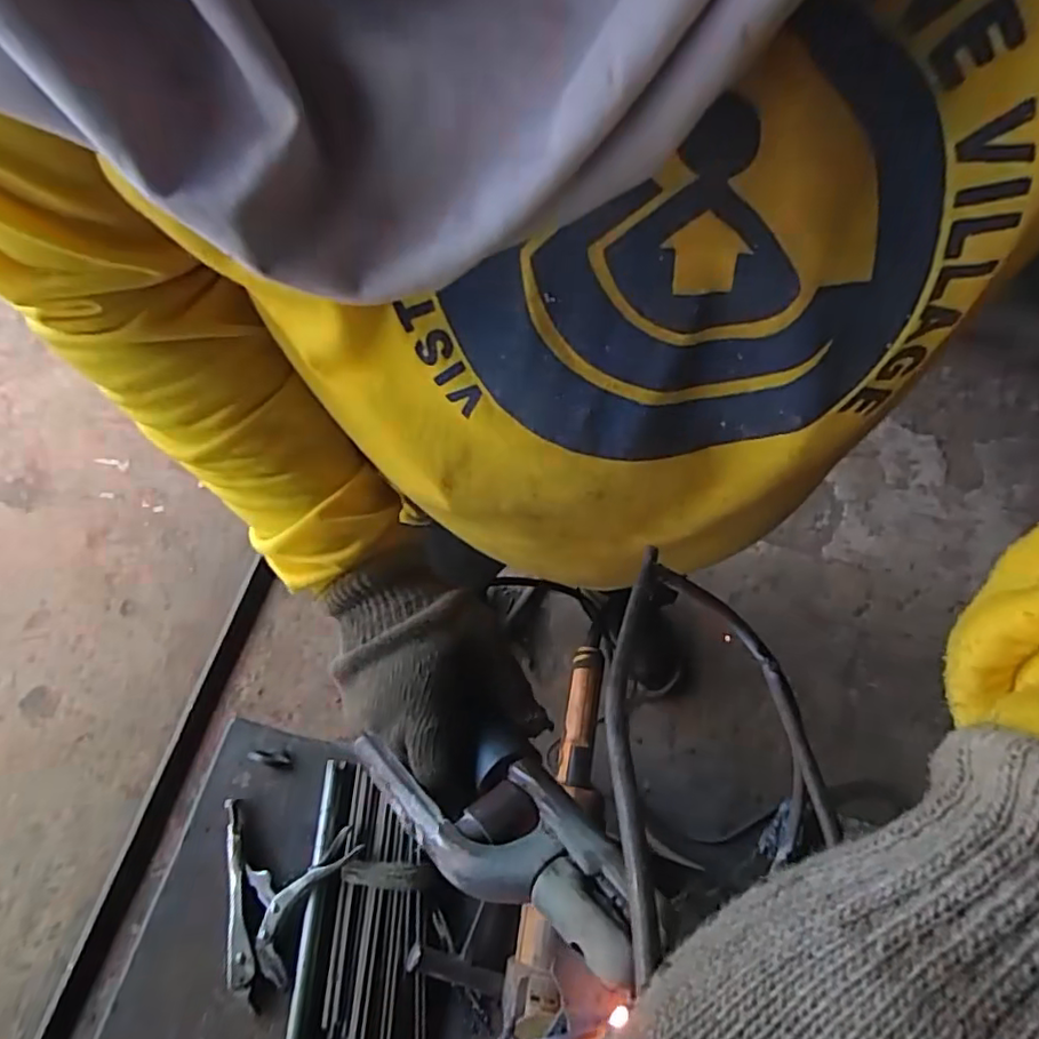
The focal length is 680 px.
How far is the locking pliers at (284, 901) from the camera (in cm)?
61.3
